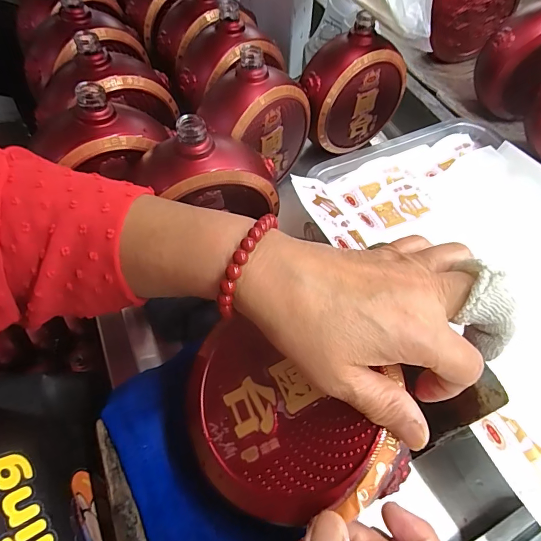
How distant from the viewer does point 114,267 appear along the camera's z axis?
22.2 cm

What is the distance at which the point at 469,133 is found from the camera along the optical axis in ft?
1.506

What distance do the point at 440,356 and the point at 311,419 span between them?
8.0 centimetres

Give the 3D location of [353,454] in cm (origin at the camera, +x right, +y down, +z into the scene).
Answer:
(4.4, 9.8, 20.4)

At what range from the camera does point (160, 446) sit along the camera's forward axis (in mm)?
267

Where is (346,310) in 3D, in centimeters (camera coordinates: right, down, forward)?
(3.6, 1.9, 17.9)

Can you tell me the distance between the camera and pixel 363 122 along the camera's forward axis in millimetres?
483

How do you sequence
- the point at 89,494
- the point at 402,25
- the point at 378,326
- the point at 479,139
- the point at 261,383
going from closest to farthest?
1. the point at 378,326
2. the point at 261,383
3. the point at 89,494
4. the point at 402,25
5. the point at 479,139

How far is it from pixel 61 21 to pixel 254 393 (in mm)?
444

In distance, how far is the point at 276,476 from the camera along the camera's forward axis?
21.0 centimetres

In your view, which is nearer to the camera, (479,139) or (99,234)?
(99,234)

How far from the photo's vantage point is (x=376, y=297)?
18.2 cm

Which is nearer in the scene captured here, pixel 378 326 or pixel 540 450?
pixel 378 326

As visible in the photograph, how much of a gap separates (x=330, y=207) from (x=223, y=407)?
0.701ft

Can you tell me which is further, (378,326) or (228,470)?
(228,470)

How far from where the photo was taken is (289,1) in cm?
52.2

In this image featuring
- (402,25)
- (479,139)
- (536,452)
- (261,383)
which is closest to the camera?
(261,383)

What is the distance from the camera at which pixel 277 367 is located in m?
0.232

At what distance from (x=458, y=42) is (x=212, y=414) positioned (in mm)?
616

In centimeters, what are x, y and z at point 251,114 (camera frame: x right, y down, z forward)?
(-1.7, -14.6, 36.3)

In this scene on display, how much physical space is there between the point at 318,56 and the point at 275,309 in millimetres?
366

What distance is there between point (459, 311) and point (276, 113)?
28.1 centimetres

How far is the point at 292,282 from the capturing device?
18.3 centimetres
